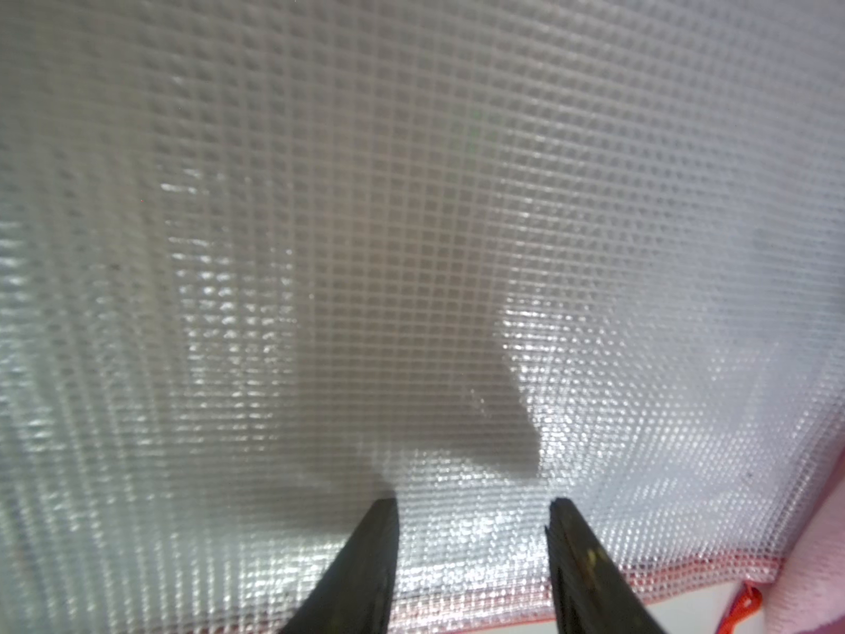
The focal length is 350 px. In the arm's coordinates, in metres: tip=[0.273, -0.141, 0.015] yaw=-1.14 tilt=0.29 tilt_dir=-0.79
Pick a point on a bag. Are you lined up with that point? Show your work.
Bag: pixel (462, 247)
Going straight down, the gripper lands at: (462, 477)
Error right in the image ≈ 0.000 m
Error up in the image ≈ 0.065 m
Image right, in the arm's axes = (cos(yaw), sin(yaw)) = (cos(-1.14), sin(-1.14)) = (0.418, -0.909)
Image up, in the arm's axes = (-sin(yaw), cos(yaw)) = (0.909, 0.418)
Move = error right × image right + error up × image up = 0.000 × (0.418, -0.909) + 0.065 × (0.909, 0.418) = (0.059, 0.027) m
New position = tip + move = (0.273, -0.141) + (0.059, 0.027) = (0.332, -0.114) m
Distance to move = √(0.059² + 0.027²) = 0.065 m
Lined up (within 0.02 m)? 0.065 ≥ 0.02, so no
